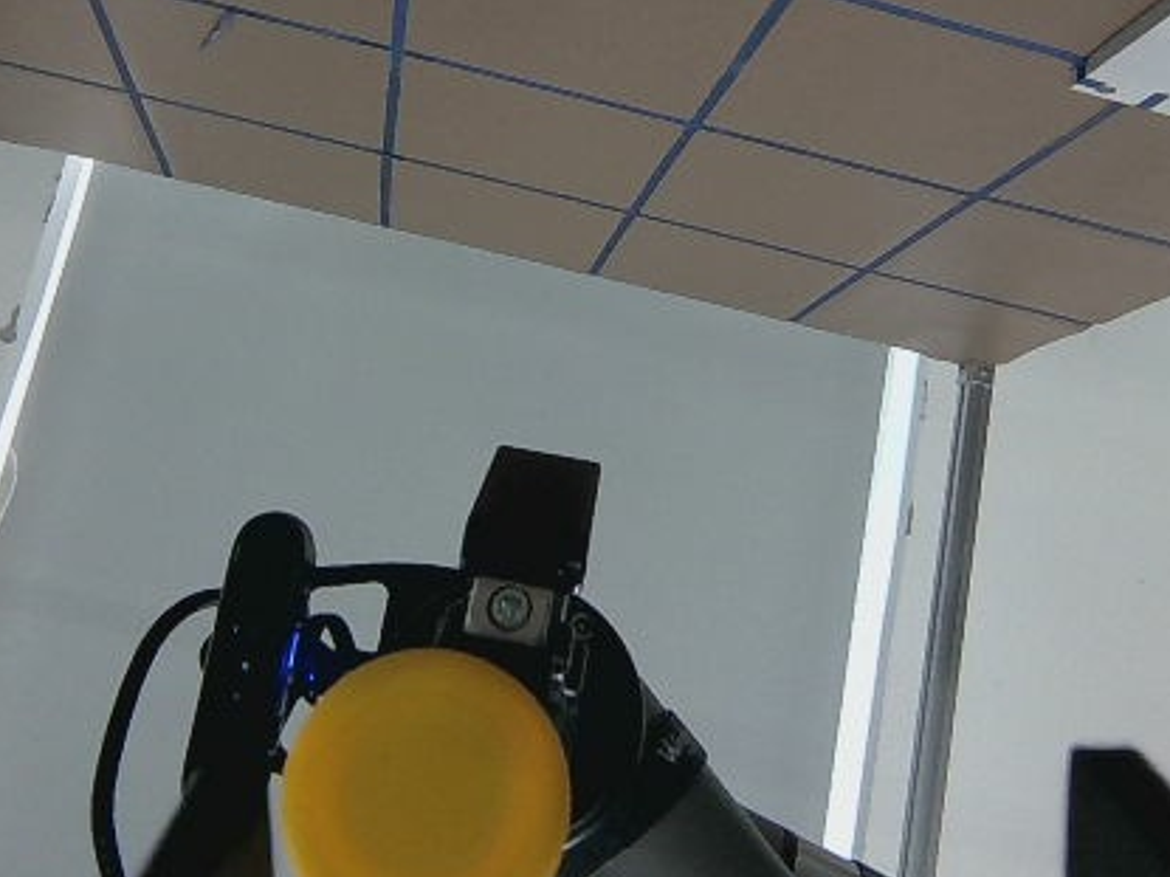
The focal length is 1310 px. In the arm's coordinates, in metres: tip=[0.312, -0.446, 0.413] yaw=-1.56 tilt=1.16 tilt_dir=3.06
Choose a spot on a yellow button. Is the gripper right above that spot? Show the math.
Yellow button: at (424, 779)
Where the gripper would land: above the picture
Offset right in the picture ≈ -0.035 m
Offset up in the picture ≈ -0.060 m
Picture right, in the arm's axes = (cos(yaw), sin(yaw)) = (cos(-1.56), sin(-1.56)) = (0.011, -1.000)
Picture up, in the arm's axes = (-sin(yaw), cos(yaw)) = (1.000, 0.011)
Move = offset right × picture right + offset up × picture up = -0.035 × (0.011, -1.000) + (-0.060) × (1.000, 0.011) = (-0.060, 0.034) m
Goal = tip + move = (0.312, -0.446) + (-0.060, 0.034) = (0.252, -0.412) m
Length of the move = √((-0.060)² + 0.034²) = 0.069 m
Lined up (within 0.02 m)? 0.069 ≥ 0.02, so no
